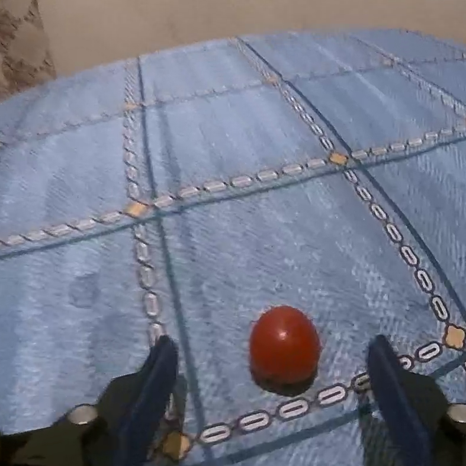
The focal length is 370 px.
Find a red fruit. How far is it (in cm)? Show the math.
Location: (284, 345)
Endpoints: (249, 345), (320, 345)
Size in the image = 320 - 249 = 71 px
Physical size: about 2.6 cm
Depth = focal length * physical size / size in the image = 370 * 2.6 / 71 = 13.5 cm
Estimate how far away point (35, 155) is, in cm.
23.3
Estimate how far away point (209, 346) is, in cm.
14.7
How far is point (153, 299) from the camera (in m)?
0.16
